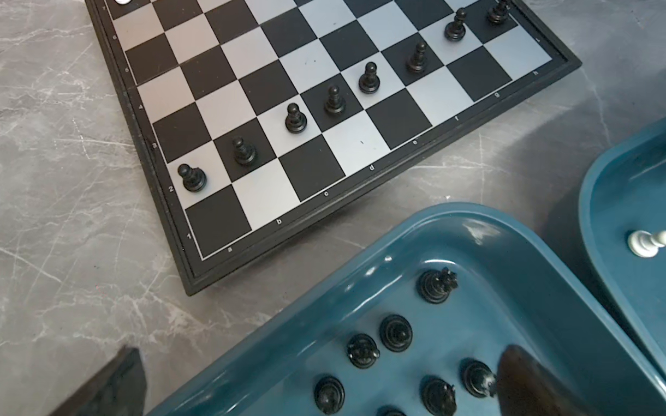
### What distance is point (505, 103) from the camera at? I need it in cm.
26.1 cm from the camera.

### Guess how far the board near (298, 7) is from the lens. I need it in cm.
About 29.0 cm from the camera.

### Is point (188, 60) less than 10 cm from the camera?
No.

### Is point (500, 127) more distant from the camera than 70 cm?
No.

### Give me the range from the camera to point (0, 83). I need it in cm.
Maybe 30.4 cm.

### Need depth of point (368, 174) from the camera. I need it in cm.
It's about 25.1 cm away.

